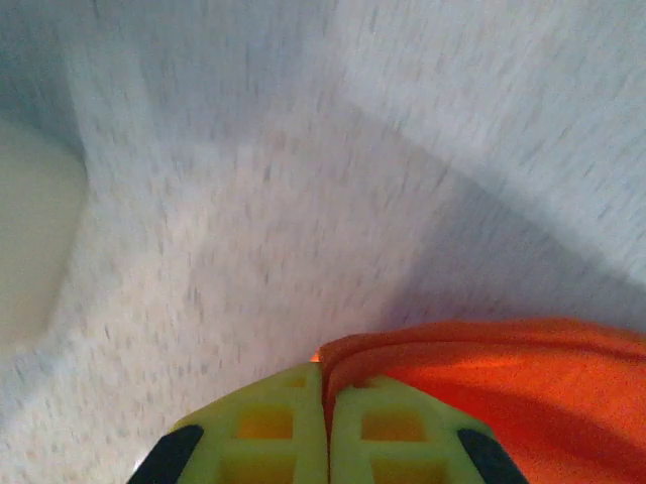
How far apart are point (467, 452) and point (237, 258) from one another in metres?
0.17

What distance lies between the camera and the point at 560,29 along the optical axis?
22.0cm

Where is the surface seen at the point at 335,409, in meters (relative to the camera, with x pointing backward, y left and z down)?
(-0.068, -0.002, 0.029)

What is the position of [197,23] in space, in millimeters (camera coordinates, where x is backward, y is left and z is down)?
(-219, 71, -123)

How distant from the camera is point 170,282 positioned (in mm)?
211

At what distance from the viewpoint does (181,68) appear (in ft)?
0.71

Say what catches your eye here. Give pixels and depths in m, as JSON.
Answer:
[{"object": "orange cloth", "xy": [505, 393], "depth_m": 0.188}]

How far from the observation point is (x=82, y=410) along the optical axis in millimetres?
206

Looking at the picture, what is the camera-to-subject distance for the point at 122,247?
0.21 m

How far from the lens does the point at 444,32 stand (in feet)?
0.72

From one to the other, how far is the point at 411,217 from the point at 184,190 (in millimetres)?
125

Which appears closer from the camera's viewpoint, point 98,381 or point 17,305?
point 17,305

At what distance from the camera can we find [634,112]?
0.22 metres

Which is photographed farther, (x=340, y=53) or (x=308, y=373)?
(x=340, y=53)

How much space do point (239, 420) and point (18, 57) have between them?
0.25 metres

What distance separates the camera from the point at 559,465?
0.19 metres

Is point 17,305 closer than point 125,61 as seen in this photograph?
Yes
